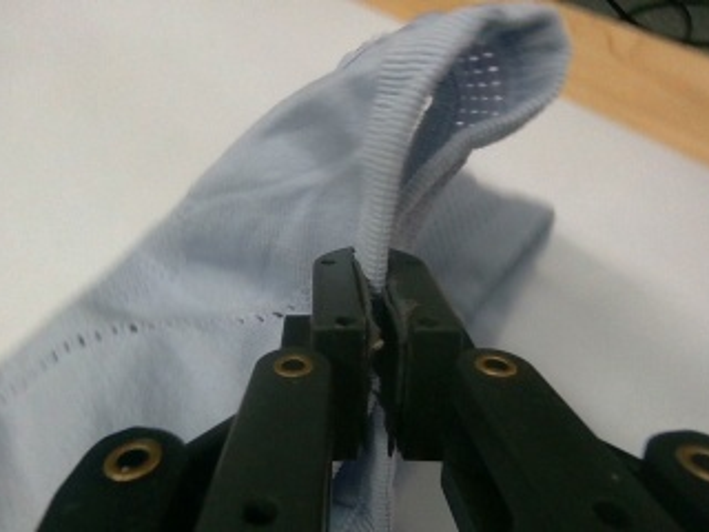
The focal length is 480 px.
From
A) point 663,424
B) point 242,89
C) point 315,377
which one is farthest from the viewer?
point 242,89

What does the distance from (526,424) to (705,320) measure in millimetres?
142

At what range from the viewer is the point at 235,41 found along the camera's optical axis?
28.3 cm

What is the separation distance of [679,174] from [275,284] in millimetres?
167

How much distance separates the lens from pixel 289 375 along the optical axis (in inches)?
2.73

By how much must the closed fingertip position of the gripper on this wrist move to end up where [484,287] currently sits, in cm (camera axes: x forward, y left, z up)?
(5.9, -4.4, -0.1)

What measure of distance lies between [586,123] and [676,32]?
135.0 cm

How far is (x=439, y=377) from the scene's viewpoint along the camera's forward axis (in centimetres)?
7.8

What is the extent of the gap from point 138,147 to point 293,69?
0.093m

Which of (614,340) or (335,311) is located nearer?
(335,311)

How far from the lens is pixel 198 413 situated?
0.444 ft

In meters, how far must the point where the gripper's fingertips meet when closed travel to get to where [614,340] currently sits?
0.101

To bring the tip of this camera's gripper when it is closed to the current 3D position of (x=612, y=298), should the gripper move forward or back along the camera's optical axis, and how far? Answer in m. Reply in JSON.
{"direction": "forward", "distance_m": 0.060}

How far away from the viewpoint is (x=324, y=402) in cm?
6.4

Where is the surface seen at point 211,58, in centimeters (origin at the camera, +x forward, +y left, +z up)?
(27.4, 8.4, 12.1)

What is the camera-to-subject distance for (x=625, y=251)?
18.3 centimetres

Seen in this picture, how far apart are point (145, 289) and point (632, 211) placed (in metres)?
0.189

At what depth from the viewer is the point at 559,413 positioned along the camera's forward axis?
0.204 ft

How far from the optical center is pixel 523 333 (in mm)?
167

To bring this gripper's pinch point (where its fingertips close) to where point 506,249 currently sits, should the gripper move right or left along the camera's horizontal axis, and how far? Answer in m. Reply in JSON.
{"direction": "right", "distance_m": 0.054}

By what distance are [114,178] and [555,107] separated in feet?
0.694

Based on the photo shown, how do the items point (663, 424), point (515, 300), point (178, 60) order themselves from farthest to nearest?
point (178, 60) > point (515, 300) > point (663, 424)

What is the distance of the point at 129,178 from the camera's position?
0.225 m

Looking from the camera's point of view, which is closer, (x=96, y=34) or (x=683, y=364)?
(x=683, y=364)

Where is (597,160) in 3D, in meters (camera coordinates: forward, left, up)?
(0.209, -0.101, 0.044)

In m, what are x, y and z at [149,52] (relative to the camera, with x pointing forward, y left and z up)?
(0.285, 0.126, 0.131)

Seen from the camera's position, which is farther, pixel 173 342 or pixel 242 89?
pixel 242 89
